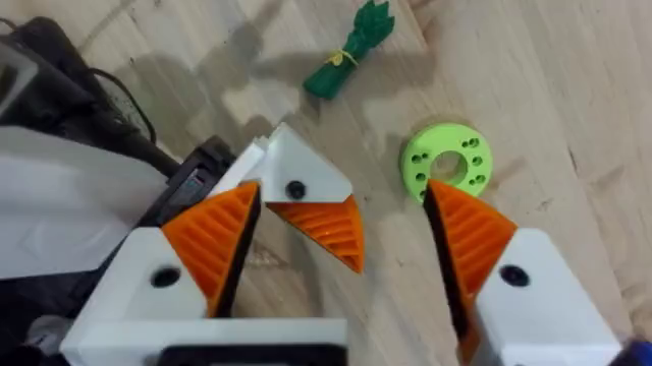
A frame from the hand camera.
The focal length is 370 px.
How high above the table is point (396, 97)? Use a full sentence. Point (396, 97) is 0 mm above the table.
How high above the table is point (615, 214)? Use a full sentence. Point (615, 214) is 0 mm above the table.
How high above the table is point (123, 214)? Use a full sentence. Measured up from the table, point (123, 214) is at 206 mm.
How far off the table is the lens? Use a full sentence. The lens's height over the table is 368 mm.
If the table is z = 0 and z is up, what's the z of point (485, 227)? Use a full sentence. Relative to the table, the height of point (485, 227) is 267 mm.
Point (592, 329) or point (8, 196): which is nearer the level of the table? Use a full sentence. The one that's lower is point (8, 196).
